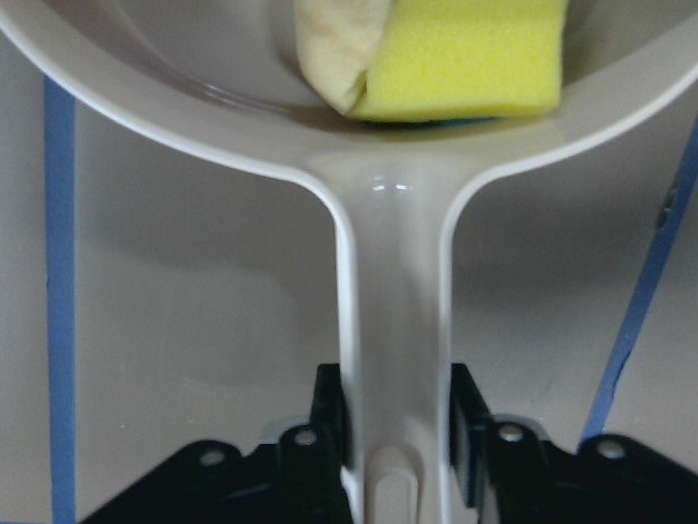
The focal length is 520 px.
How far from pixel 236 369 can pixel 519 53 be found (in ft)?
0.522

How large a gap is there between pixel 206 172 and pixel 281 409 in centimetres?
10.6

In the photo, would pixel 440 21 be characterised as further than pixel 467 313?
No

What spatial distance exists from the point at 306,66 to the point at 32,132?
0.100 m

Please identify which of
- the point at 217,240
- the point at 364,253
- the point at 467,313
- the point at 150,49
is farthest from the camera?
the point at 467,313

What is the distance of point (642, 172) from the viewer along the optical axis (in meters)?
0.210

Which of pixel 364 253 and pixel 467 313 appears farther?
pixel 467 313

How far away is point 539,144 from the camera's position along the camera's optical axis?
5.57 inches

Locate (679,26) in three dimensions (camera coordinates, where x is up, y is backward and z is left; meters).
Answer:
(0.066, -0.144, -0.093)

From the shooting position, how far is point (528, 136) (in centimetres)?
14.5

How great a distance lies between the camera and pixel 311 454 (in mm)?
104

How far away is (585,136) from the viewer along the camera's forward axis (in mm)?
140

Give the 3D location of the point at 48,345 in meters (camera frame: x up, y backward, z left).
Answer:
(-0.033, -0.208, 0.119)

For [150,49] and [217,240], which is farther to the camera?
[217,240]

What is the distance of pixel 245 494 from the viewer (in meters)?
0.101

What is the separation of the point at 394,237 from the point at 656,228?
0.141 m

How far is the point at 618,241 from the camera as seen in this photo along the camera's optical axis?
0.717 ft

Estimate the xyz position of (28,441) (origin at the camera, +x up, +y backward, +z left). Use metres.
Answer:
(-0.075, -0.220, 0.135)

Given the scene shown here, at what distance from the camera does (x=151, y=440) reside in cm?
22.5

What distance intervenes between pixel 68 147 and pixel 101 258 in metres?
0.042

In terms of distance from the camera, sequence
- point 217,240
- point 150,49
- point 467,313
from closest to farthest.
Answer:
point 150,49 → point 217,240 → point 467,313

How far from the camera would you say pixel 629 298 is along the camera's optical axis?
8.96 inches

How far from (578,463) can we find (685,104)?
0.552ft
